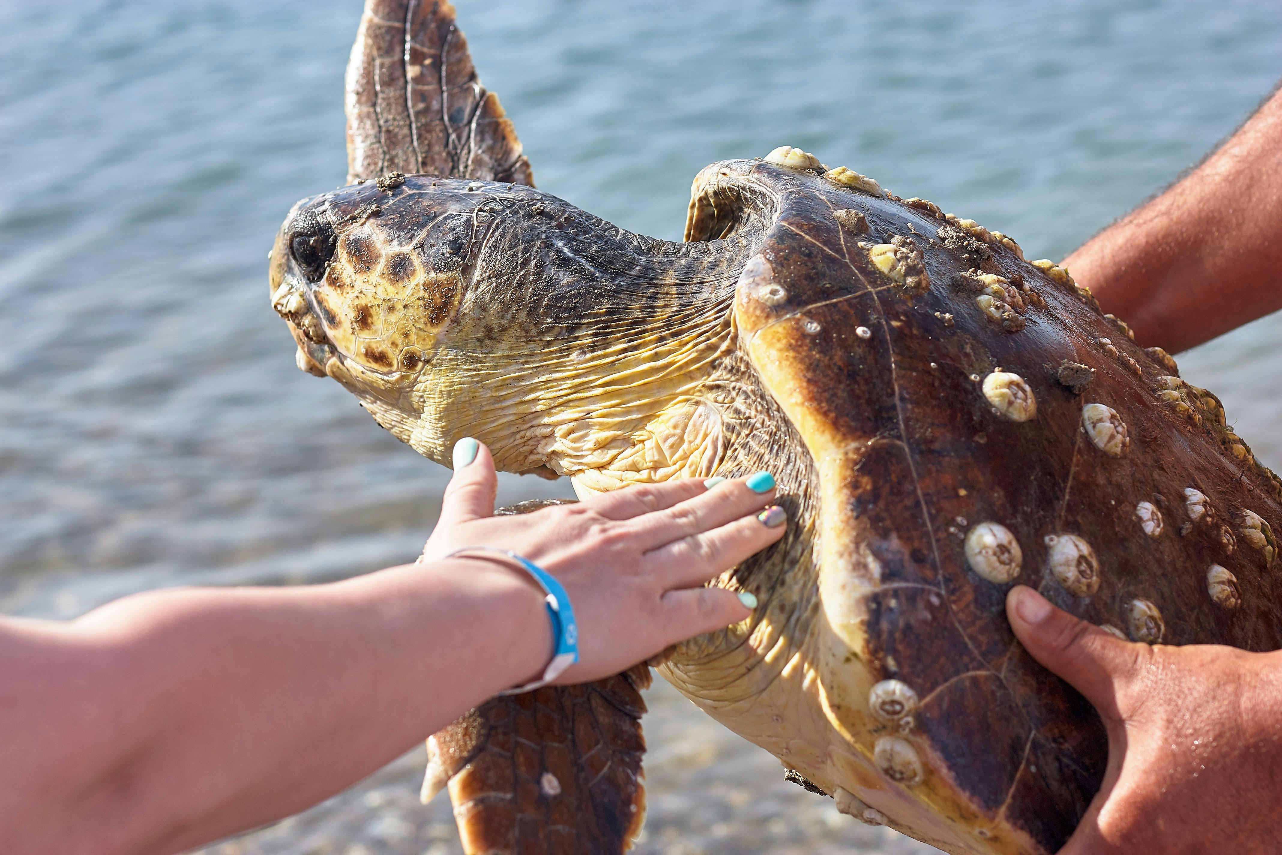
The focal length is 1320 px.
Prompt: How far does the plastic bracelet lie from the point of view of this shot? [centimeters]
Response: The distance between the lens and the plastic bracelet is 60.1 cm.

